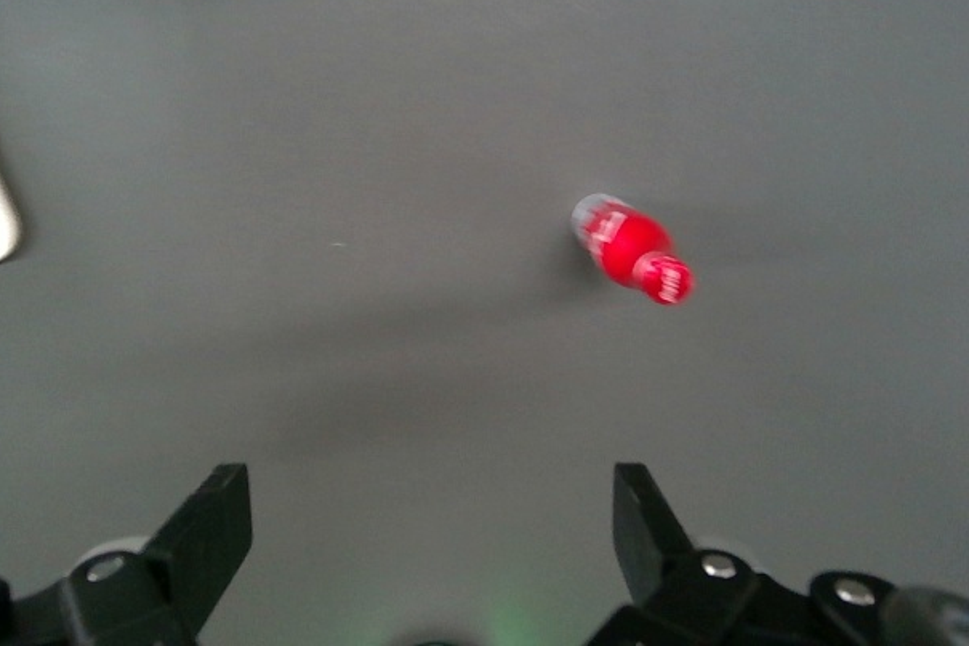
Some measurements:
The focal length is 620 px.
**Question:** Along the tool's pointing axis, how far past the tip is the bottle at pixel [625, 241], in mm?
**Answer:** 267 millimetres

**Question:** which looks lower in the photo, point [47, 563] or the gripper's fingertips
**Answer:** point [47, 563]

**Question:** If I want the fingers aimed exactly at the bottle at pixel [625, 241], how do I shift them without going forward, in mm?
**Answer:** 117 millimetres to the right / 34 millimetres up

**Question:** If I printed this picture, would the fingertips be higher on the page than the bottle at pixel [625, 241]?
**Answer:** no

